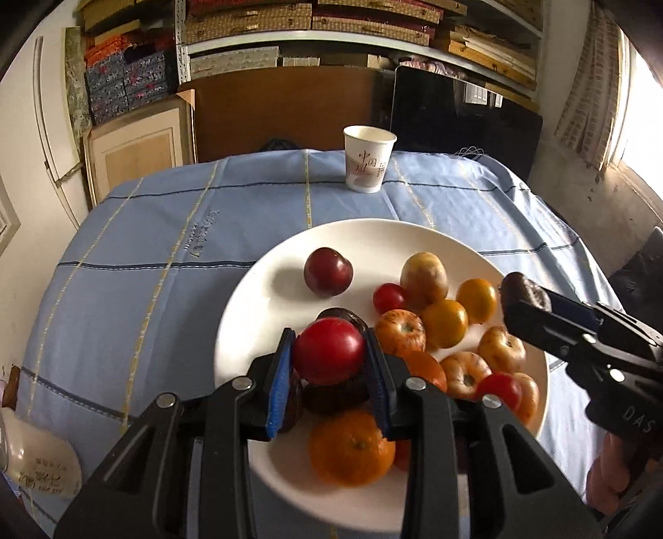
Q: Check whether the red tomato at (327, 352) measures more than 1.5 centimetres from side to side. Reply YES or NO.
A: YES
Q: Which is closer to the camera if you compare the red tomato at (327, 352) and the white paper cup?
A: the red tomato
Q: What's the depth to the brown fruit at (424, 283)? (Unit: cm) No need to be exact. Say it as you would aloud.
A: eighteen centimetres
